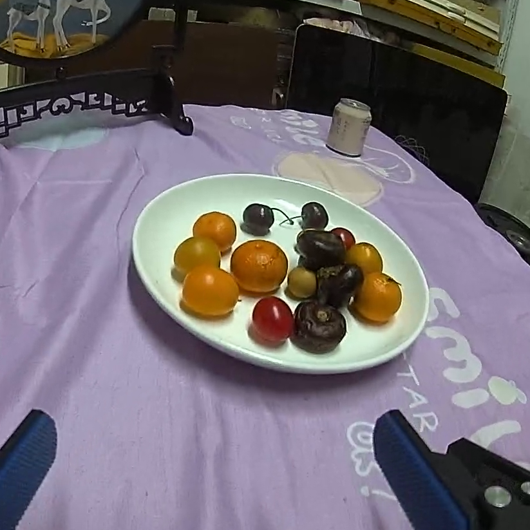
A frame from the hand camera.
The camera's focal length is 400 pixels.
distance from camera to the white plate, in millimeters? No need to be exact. 345 millimetres
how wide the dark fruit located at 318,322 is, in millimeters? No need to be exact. 38 millimetres
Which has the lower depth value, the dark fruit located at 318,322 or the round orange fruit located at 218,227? The dark fruit
